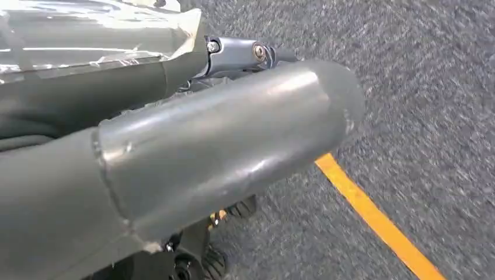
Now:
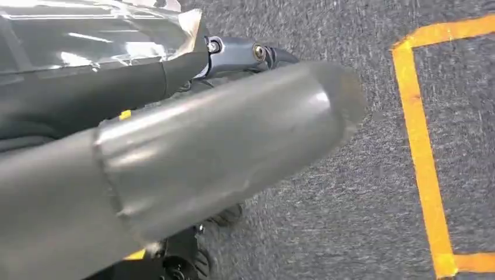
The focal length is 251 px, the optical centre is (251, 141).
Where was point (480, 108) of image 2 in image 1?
out of view
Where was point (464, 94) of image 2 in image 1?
out of view
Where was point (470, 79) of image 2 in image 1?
out of view
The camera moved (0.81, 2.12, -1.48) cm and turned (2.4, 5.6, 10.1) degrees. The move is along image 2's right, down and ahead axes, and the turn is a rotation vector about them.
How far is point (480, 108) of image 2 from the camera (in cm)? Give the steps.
Match in image 1: out of view, so can't triangulate
Depth ≈ 38.1 cm
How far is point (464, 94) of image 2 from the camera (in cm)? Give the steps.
Match in image 1: out of view, so can't triangulate
Depth ≈ 38.3 cm
